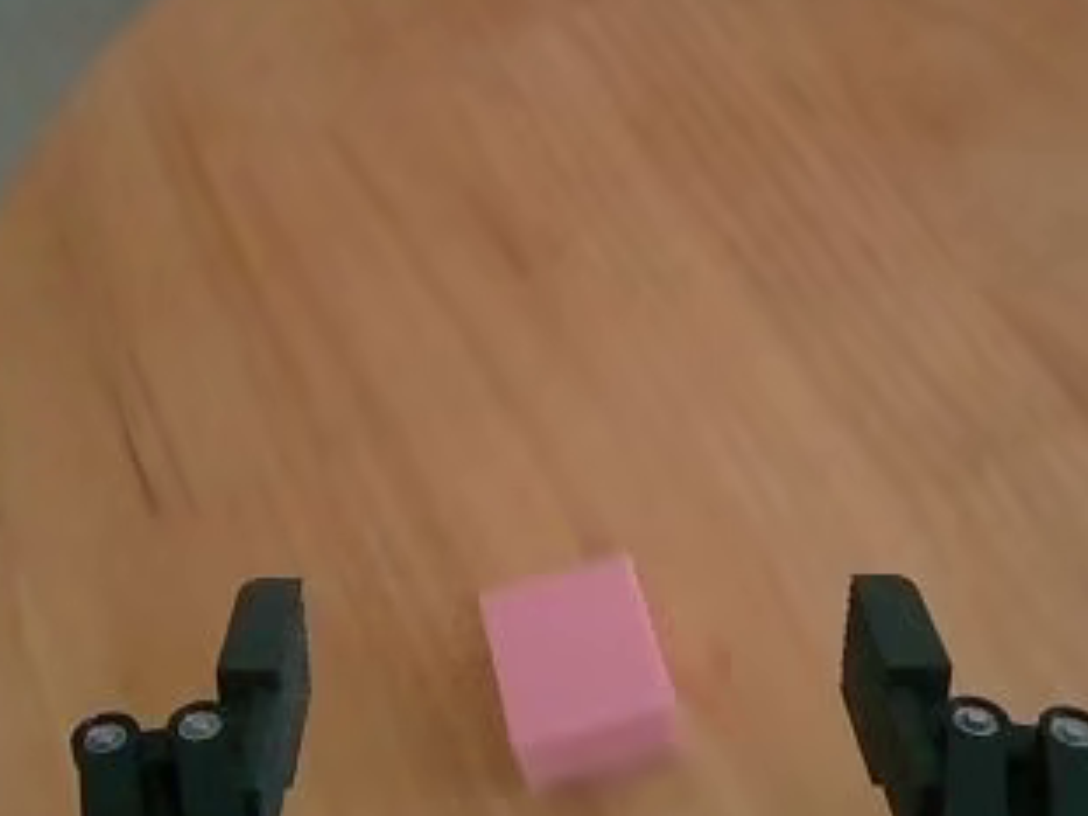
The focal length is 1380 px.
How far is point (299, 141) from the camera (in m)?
0.37
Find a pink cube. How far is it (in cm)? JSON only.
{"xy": [578, 674], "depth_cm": 24.9}
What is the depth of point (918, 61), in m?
0.36
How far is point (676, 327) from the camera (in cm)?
32.3
